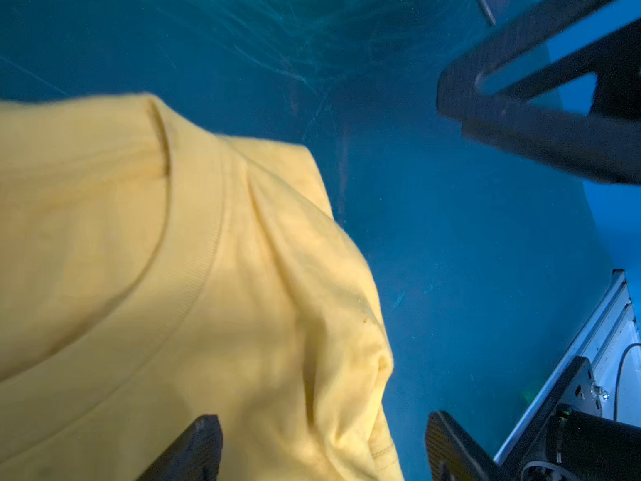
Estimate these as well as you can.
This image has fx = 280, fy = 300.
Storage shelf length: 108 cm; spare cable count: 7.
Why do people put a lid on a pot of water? A lid traps heat so the water boils faster.
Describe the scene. A yellow garment with visible seams lies on a scuffed blue-teal surface. Two dark gripper tips show at the bottom edge, and a black frame-like part juts in at the upper right. Metal and black equipment is visible in the lower right corner.
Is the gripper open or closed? The gripper is open, with a wide gap between its two tips.
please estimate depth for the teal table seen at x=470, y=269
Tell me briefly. Around 222 mm.
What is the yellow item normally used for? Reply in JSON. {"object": "yellow garment", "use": "worn as clothing"}
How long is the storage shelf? 108 cm
